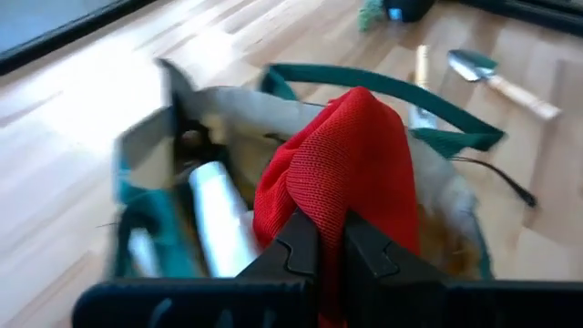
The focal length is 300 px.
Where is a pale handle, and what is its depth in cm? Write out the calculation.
Pixel: (508, 89)
Endpoints: (488, 78), (556, 116)
Size in pixels = √((556 − 488)² + (116 − 78)²) = 78 px
True size ≈ 9.7 cm
Depth = focal length × true size ÷ size in pixels = 300 × 9.7 ÷ 78 = 37.3 cm
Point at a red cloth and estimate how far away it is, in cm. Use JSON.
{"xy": [341, 168], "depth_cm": 9.6}
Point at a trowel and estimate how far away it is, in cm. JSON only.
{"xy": [475, 66], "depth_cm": 43.5}
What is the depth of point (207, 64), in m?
0.43
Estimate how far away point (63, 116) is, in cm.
36.6
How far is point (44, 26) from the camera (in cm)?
45.1
